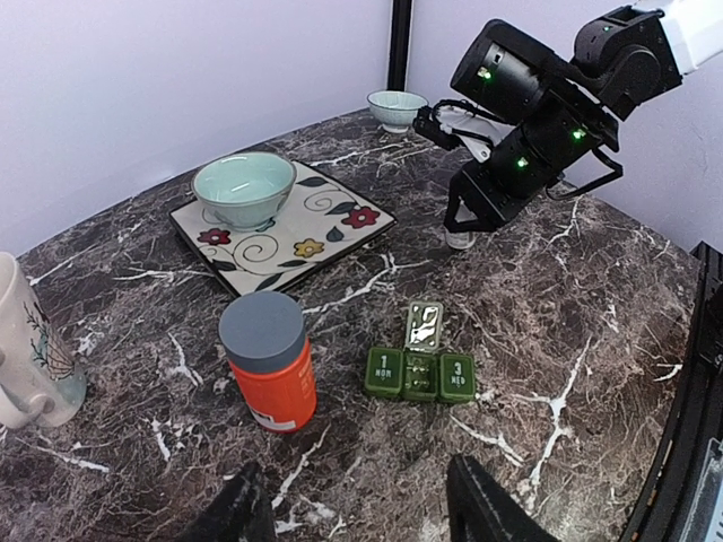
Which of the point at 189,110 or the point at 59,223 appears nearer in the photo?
the point at 59,223

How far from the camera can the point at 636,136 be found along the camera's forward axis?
1.664ft

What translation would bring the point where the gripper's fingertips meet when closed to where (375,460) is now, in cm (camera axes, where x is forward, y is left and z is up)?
(17.1, -1.5, -8.4)

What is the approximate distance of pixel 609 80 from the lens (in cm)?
19.9

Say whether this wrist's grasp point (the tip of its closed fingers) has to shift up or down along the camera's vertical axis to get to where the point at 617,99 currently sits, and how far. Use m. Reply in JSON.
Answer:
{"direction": "up", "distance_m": 0.174}

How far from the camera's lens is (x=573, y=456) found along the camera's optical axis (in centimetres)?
25.6

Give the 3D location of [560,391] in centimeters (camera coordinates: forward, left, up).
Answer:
(30.2, -18.8, -10.6)

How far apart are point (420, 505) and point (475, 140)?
12.14 inches

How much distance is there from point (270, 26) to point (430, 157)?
358mm

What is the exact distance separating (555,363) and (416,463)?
0.167 m

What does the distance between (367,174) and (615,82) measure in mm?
395

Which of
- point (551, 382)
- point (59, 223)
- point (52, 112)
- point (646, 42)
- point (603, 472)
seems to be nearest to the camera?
point (646, 42)

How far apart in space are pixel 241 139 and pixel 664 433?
73.6cm

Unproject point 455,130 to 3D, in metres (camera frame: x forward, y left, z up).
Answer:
(0.337, -0.097, 0.133)

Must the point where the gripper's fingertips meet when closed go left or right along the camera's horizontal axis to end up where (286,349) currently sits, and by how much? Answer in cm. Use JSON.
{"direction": "left", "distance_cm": 3.8}

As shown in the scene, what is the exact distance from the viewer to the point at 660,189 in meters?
0.512

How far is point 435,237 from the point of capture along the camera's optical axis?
456 mm

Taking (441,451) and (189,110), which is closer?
(441,451)

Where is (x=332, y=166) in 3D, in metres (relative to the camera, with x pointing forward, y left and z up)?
(0.576, 0.029, 0.162)

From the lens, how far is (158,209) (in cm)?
49.2

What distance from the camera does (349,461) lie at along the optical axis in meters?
0.263

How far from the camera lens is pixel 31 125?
1.228 ft

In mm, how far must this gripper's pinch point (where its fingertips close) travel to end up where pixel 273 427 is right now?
195

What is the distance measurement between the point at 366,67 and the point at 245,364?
74.9cm

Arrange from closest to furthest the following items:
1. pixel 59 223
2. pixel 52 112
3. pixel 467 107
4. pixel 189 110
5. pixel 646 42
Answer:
pixel 646 42
pixel 467 107
pixel 52 112
pixel 59 223
pixel 189 110

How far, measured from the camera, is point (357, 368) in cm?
32.3

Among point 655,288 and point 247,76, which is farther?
point 247,76
